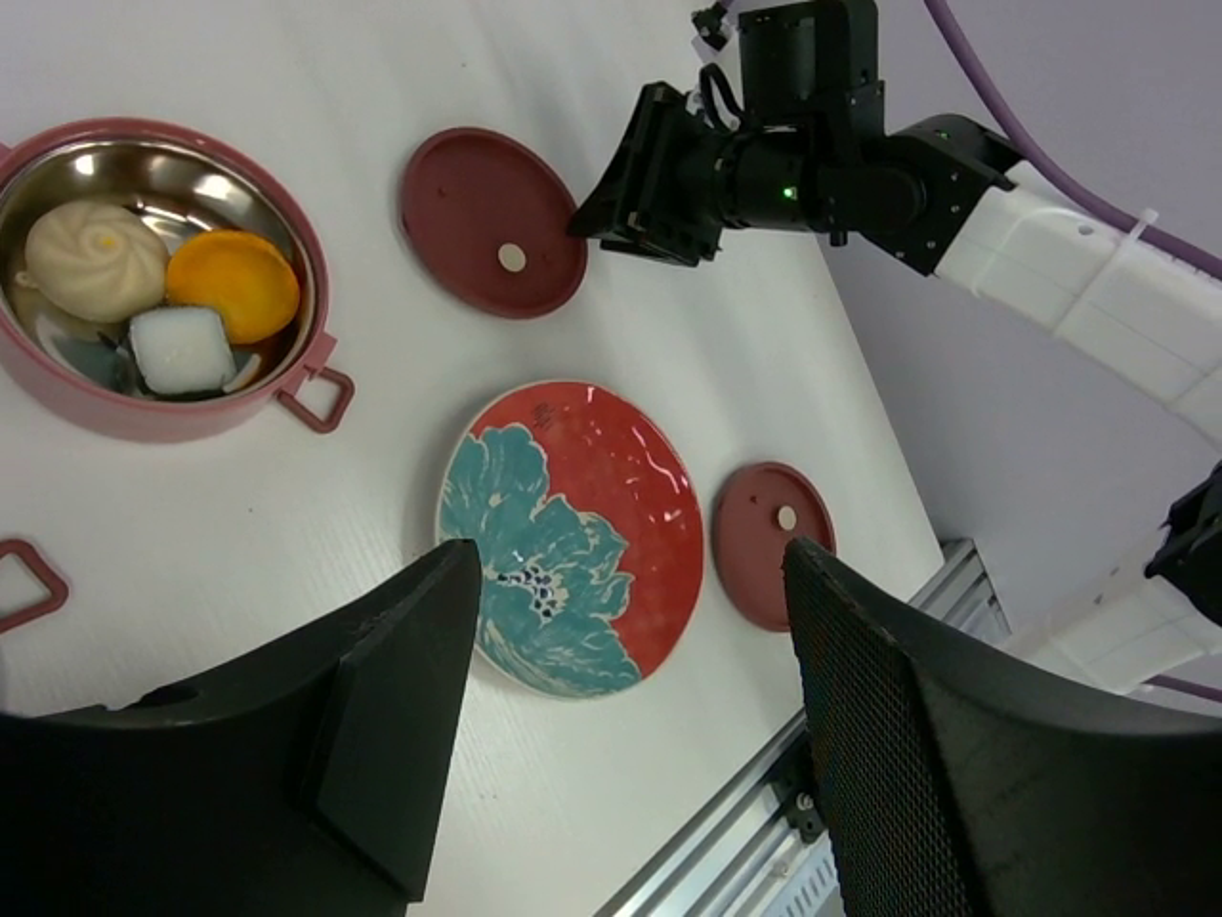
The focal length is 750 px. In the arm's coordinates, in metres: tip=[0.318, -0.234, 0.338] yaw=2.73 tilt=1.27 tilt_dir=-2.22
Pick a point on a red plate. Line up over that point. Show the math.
Red plate: at (478, 195)
Going straight down, the gripper lands at: (273, 645)
Error right in the image ~ 0.090 m
Error up in the image ~ 0.316 m
Image right, in the arm's axes = (cos(yaw), sin(yaw)) = (cos(2.73), sin(2.73)) = (-0.916, 0.400)
Image up, in the arm's axes = (-sin(yaw), cos(yaw)) = (-0.400, -0.916)
Move = error right * image right + error up * image up = 0.090 * (-0.916, 0.400) + 0.316 * (-0.400, -0.916) = (-0.209, -0.253) m
New position = tip + move = (0.318, -0.234) + (-0.209, -0.253) = (0.109, -0.487) m
Distance to move = sqrt((-0.209)**2 + (-0.253)**2) = 0.328 m
Lined up already (within 0.02 m)? 0.328 >= 0.02, so no
